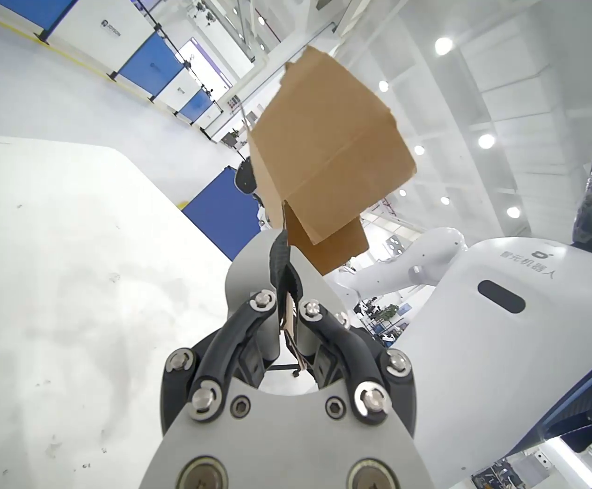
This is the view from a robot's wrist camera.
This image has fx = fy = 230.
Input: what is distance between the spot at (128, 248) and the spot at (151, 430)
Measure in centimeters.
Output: 31.9 cm.
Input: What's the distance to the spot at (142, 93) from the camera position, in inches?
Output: 150.6 in.
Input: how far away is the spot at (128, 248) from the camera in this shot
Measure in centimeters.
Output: 41.8 cm.
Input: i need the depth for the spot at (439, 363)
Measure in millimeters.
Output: 319 mm.
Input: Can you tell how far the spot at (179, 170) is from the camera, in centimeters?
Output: 307.3 cm.
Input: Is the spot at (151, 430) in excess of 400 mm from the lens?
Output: No.
